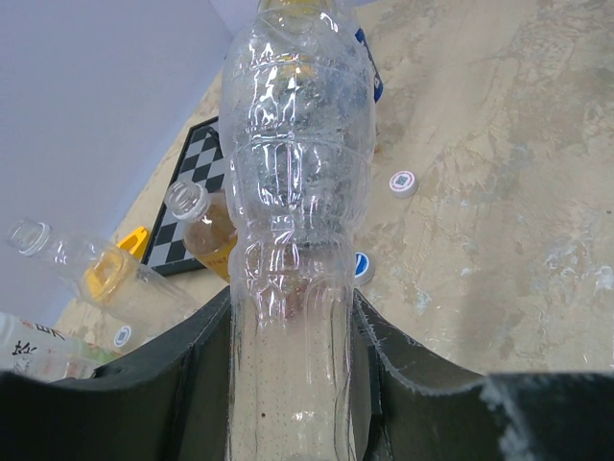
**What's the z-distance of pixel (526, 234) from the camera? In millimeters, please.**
about 329 mm

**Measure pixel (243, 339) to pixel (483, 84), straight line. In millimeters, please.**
about 463 mm

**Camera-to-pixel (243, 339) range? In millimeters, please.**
about 105 mm

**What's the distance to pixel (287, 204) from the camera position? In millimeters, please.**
about 108 mm

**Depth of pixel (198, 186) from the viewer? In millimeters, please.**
about 288 mm

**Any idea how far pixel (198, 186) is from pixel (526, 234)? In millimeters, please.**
about 283 mm

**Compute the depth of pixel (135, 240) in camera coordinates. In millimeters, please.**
about 594 mm

